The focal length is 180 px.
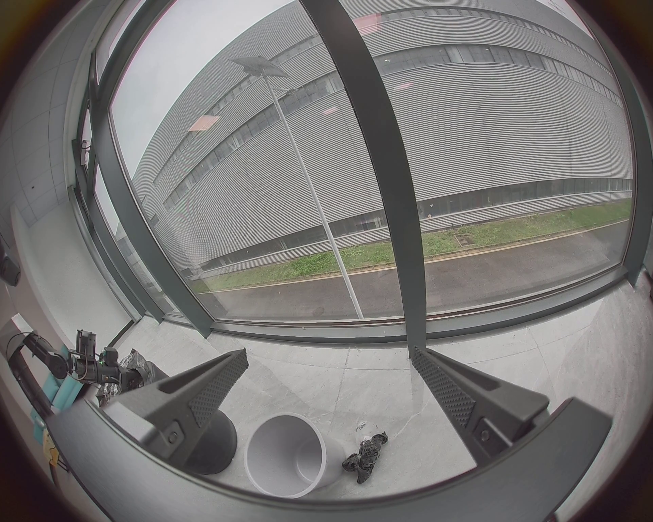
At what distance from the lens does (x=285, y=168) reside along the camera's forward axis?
1.750 ft

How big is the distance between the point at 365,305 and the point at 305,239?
0.390 meters

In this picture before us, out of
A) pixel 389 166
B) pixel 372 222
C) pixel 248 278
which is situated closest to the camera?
pixel 389 166

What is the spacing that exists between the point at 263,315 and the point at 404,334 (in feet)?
2.541

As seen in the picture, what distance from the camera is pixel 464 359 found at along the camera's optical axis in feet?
1.631

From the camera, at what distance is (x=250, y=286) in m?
0.893

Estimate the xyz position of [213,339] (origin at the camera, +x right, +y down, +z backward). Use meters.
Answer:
(-0.856, 0.593, -1.119)

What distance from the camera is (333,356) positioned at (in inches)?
29.63

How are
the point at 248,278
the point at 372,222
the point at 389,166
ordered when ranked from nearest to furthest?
the point at 389,166 → the point at 372,222 → the point at 248,278

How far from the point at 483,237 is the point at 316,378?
854 millimetres

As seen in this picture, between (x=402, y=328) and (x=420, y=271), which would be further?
(x=402, y=328)

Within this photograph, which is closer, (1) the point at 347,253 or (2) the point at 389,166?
(2) the point at 389,166

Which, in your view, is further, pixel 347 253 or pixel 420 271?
pixel 347 253

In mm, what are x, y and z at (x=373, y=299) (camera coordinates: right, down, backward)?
(199, 163, -727)

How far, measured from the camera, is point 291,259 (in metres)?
0.731

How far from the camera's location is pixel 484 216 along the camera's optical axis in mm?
445

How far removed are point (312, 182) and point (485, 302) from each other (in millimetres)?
821

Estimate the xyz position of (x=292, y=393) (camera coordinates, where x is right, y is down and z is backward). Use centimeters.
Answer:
(-14.5, 57.1, -64.3)

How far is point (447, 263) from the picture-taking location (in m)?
0.561

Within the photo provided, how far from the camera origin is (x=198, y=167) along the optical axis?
1.936 feet

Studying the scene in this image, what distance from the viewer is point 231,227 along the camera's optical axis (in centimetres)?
71.8

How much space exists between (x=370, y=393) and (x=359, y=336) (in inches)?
9.73

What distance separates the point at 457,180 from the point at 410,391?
714mm
